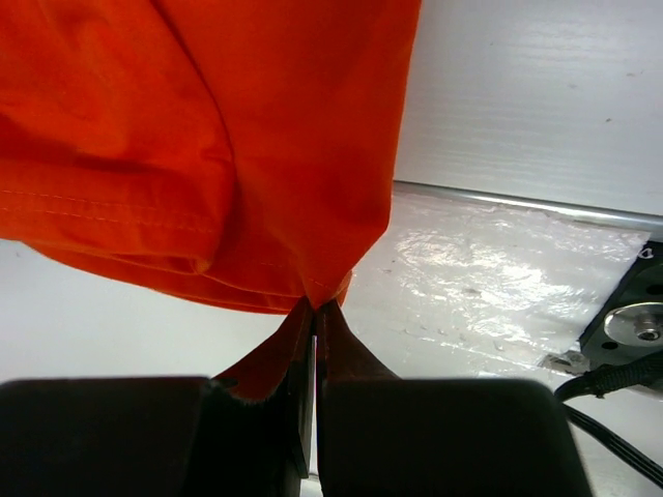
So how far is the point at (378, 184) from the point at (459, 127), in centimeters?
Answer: Approx. 3.4 cm.
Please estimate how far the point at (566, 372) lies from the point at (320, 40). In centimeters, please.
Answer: Approx. 20.2 cm.
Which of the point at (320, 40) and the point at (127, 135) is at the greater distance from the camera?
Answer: The point at (127, 135).
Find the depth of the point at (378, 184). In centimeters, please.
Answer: Approx. 15.2 cm.
